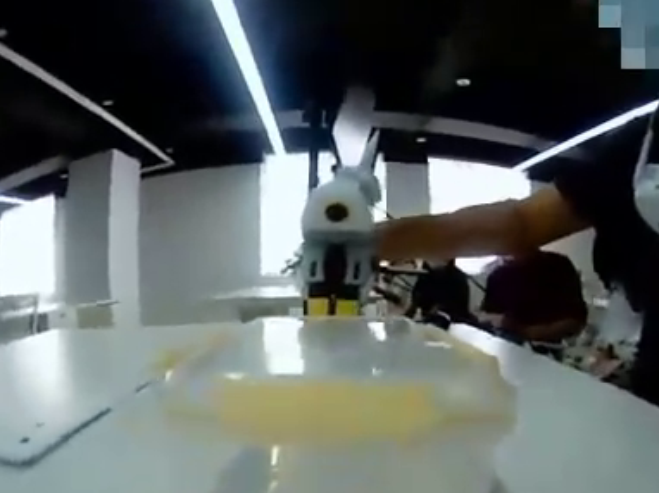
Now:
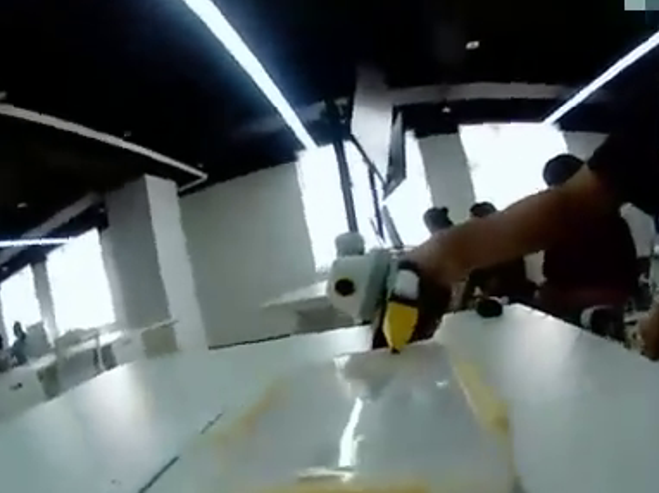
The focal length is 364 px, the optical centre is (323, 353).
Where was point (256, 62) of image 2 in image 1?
[249, 56]
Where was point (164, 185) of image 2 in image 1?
[129, 163]
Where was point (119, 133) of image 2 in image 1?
[100, 101]
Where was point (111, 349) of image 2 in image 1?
[47, 318]
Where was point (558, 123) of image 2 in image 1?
[527, 171]
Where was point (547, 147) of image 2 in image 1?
[512, 192]
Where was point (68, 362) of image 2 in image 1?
[2, 325]
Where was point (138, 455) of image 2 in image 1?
[66, 407]
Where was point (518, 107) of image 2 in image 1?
[491, 150]
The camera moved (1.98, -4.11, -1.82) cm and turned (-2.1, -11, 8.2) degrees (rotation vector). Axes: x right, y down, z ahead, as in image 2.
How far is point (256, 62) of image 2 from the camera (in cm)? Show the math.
Same point in image 1: (249, 56)
Lens distortion: too large to triangulate
Depth ~ 204.9 cm
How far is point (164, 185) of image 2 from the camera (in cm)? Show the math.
Same point in image 1: (129, 163)
Lens distortion: too large to triangulate
Depth ~ 427.1 cm
